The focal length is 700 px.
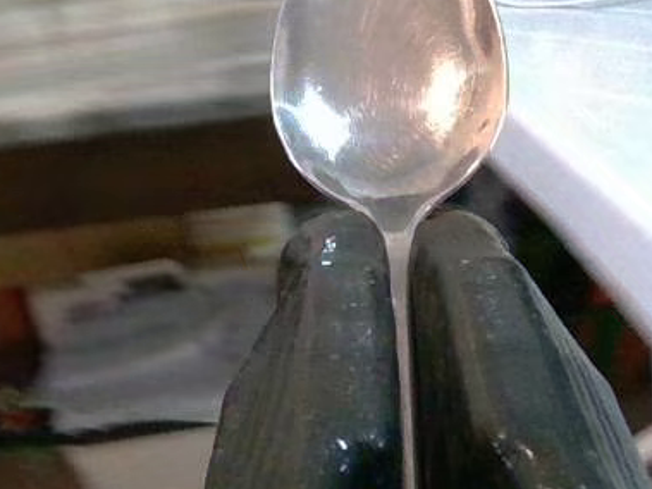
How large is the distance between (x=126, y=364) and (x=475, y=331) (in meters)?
0.824

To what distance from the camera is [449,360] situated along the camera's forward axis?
0.067 meters

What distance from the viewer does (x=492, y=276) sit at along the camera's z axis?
0.075 meters

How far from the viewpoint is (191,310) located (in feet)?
2.914

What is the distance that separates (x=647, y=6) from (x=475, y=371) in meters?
0.570

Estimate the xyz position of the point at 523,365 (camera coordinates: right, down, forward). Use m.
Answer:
(0.018, 0.011, 0.062)

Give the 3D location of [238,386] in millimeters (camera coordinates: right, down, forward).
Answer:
(-8, 14, 68)

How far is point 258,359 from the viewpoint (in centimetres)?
6.9

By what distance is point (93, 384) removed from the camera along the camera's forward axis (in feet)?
2.714

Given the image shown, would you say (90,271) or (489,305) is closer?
(489,305)

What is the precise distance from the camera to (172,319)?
88.2 centimetres

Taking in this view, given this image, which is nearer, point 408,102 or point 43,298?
point 408,102

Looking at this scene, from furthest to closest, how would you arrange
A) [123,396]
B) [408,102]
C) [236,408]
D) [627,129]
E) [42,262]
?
[42,262]
[123,396]
[627,129]
[408,102]
[236,408]

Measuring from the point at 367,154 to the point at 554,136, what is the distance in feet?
0.841

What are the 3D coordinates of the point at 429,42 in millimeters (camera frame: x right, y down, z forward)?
(17, -33, 111)

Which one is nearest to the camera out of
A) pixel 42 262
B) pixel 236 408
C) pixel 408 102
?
pixel 236 408

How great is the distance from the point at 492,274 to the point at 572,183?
0.257 metres

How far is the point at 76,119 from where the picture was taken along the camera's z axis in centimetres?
41.1

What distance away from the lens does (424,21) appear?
0.368ft

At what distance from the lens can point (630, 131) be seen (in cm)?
33.7

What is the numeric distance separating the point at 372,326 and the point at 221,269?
89.1 cm

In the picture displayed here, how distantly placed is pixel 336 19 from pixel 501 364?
0.239 ft

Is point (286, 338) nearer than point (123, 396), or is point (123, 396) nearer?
point (286, 338)
